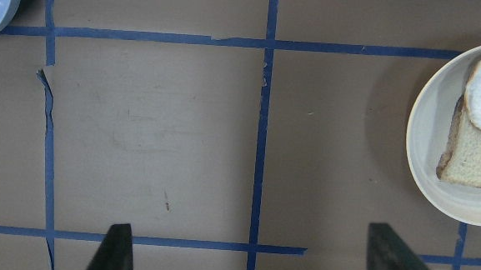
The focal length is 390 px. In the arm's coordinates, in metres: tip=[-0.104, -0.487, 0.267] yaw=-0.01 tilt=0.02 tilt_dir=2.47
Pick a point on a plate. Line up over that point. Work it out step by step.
Plate: pixel (429, 118)
Spot straight below the gripper: (233, 121)
Error right in the image ≈ 0.213 m
Error up in the image ≈ 0.000 m
Image right, in the arm's axes = (cos(yaw), sin(yaw)) = (cos(-0.01), sin(-0.01)) = (1.000, -0.010)
Image up, in the arm's axes = (-sin(yaw), cos(yaw)) = (0.010, 1.000)
Move = error right × image right + error up × image up = 0.213 × (1.000, -0.010) + 0.000 × (0.010, 1.000) = (0.213, -0.002) m
Goal = tip + move = (-0.104, -0.487) + (0.213, -0.002) = (0.109, -0.489) m
Length of the move = √(0.213² + (-0.002)²) = 0.213 m
Already lined up (within 0.02 m)? 0.213 ≥ 0.02, so no
